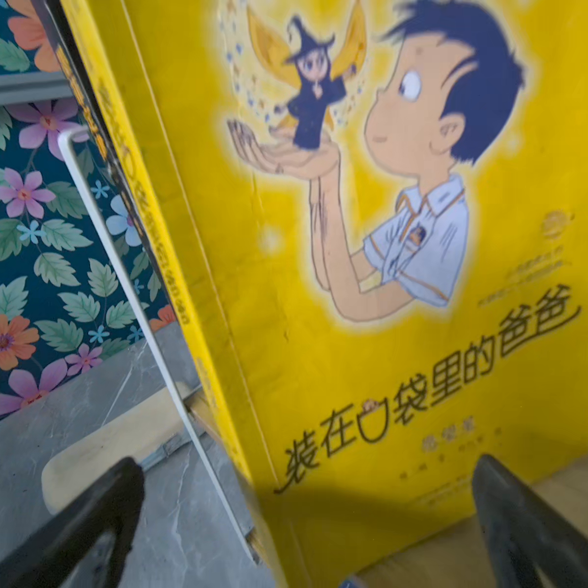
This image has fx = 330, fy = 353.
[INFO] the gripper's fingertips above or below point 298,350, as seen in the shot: below
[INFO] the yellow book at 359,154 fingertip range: 8.7 cm
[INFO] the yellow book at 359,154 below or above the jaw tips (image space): above
